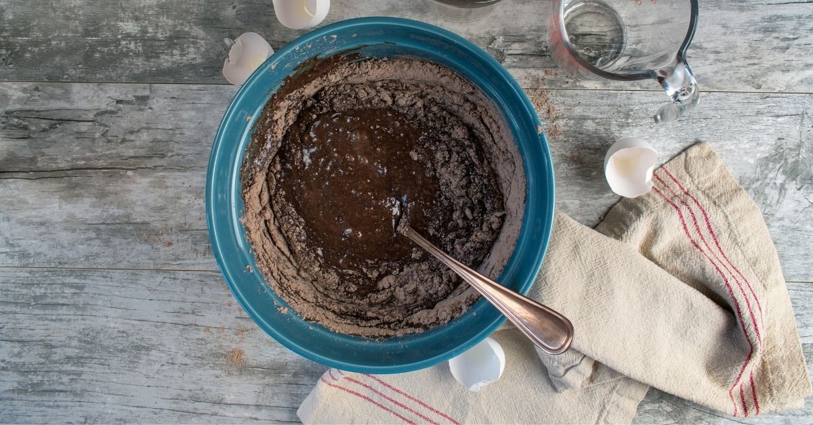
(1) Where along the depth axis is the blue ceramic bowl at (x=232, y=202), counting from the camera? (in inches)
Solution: 17.2 in
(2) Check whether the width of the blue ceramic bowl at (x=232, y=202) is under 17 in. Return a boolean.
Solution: true
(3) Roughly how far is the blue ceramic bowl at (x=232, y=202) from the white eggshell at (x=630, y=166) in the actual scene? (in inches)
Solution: 12.3 in
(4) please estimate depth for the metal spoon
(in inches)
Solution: 14.9 in
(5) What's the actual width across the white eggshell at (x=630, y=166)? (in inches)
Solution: 1.5 in
